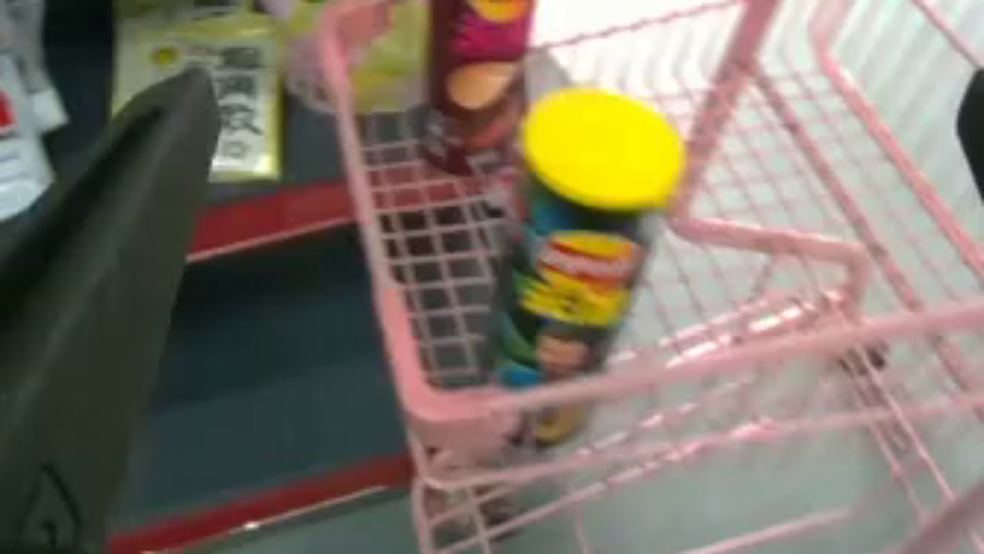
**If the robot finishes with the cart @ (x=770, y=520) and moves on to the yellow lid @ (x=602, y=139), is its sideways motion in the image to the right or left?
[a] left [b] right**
a

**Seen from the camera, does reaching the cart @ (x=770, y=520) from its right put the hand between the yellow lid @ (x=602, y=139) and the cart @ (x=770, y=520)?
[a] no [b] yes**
a

